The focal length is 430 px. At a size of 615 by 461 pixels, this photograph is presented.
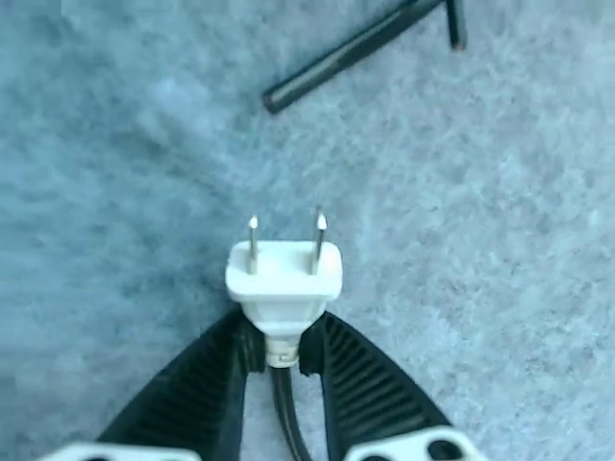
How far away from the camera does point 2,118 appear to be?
0.404ft

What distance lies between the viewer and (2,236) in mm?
132
